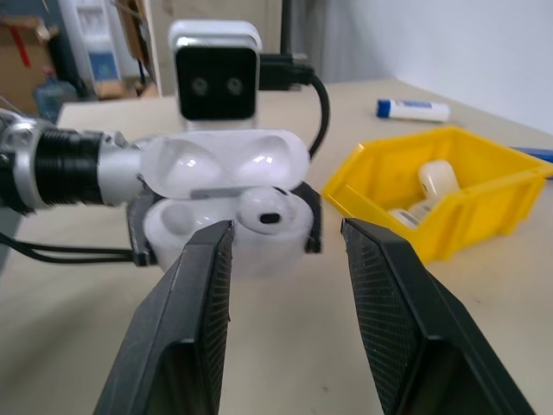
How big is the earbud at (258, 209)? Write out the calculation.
Real span ≈ 2.1 cm
Endpoints: (237, 208), (296, 212)
Span in the image = √((296 - 237)² + (212 - 208)²) = 59 px
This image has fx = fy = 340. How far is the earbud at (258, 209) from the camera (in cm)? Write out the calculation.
Depth = focal length × real span / span in the image = 340 × 2.1 / 59 = 12.1 cm
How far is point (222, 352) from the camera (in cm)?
7.3
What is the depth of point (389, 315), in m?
0.07
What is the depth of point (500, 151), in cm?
33.4
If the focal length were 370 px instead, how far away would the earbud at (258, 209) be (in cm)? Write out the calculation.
Depth = focal length × real span / span in the image = 370 × 2.1 / 59 = 13.2 cm
